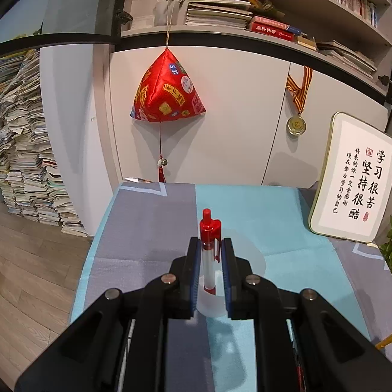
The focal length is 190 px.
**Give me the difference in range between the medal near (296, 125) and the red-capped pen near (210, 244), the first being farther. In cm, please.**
37.0

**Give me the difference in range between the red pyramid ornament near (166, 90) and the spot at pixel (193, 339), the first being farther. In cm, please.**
16.7

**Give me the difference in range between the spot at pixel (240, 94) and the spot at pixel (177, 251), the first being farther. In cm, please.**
18.4

